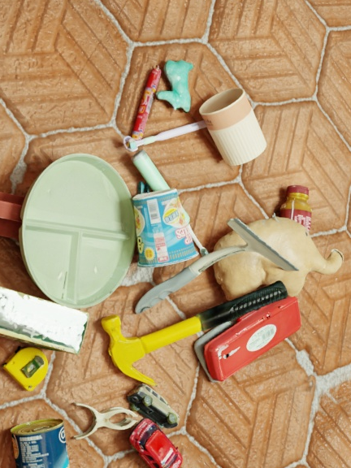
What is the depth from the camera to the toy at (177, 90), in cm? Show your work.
Opposite edges: (175, 60), (175, 109)
Real size across the view ≈ 8.2 cm
Apparent size = 109 - 60 = 49 px
Focal length ≈ 750 px
Distance = focal length * real size / apparent size = 750 * 8.2 / 49 = 125.5 cm
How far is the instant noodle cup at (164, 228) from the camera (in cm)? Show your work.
Opposite edges: (159, 191), (168, 265)
Real size across the view ≈ 11.7 cm
Apparent size = sqrt((168 - 159)^2 + (265 - 191)^2) = 75 px
Distance = focal length * real size / apparent size = 750 * 11.7 / 75 = 117.0 cm
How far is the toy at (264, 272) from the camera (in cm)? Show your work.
Opposite edges: (212, 266), (343, 261)
Real size across the view ≈ 22.0 cm
Apparent size = sqrt((343 - 212)^2 + (266 - 261)^2) = 131 px
Distance = focal length * real size / apparent size = 750 * 22.0 / 131 = 126.0 cm
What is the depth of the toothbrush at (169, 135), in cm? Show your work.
Opposite edges: (124, 144), (205, 127)
Real size across the view ≈ 13.8 cm
Apparent size = sqrt((205 - 124)^2 + (144 - 127)^2) = 83 px
Distance = focal length * real size / apparent size = 750 * 13.8 / 83 = 124.7 cm
